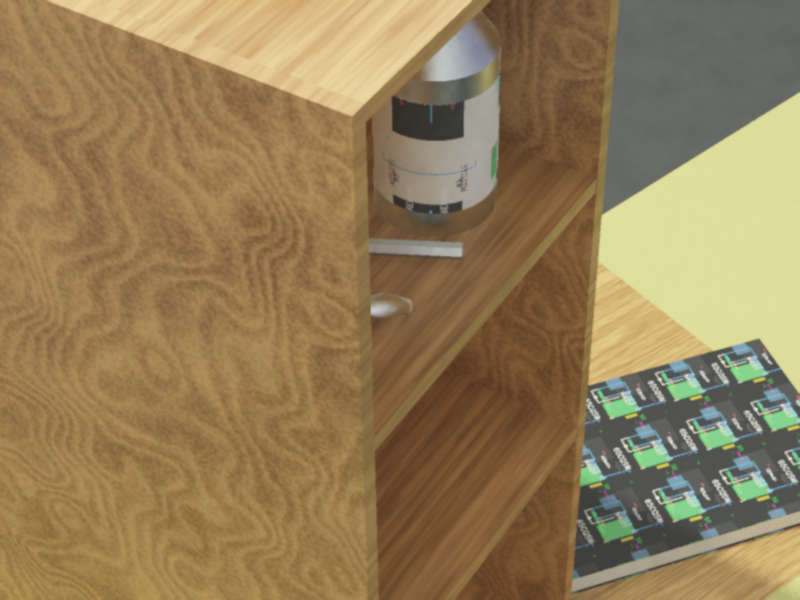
(1) In this photo, does the point at (260, 141) lie less than 50 cm from the point the shot was taken from? Answer yes or no.
Solution: no
(2) What's the as-the-crow-flies distance from the point at (751, 463) to the point at (157, 498)?
Solution: 51.6 cm
(3) Hey, which is nearer the camera, the book at (686, 462) or the point at (397, 190)?
Solution: the point at (397, 190)
